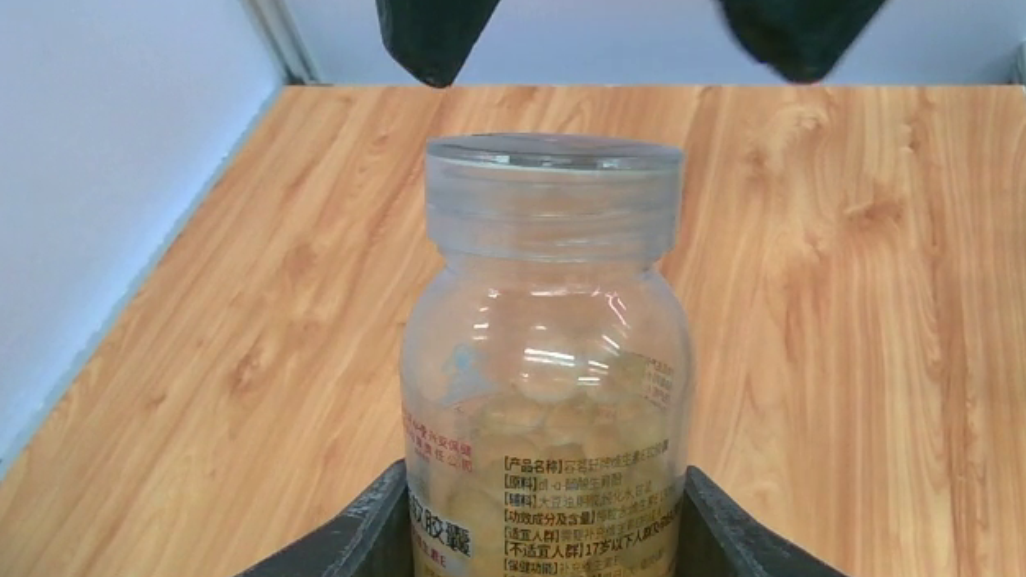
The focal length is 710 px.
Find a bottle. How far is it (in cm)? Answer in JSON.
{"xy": [546, 368], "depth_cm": 10.0}
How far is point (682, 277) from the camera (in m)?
0.516
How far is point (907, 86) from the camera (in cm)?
65.4
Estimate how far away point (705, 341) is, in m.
0.482
